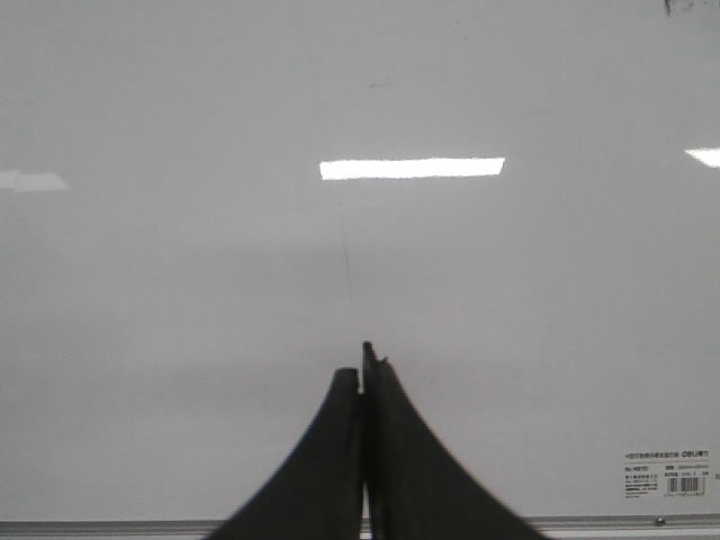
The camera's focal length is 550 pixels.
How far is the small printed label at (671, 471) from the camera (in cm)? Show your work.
Real size ≈ 2.8 cm
Edge pixels: (671, 451), (672, 498)
Apparent size = √((672 − 671)² + (498 − 451)²) = 47 px
Depth = focal length × real size / apparent size = 550 × 2.8 / 47 = 32.8 cm
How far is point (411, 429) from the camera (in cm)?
8.7
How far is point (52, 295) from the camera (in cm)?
32.2
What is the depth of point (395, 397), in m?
0.097
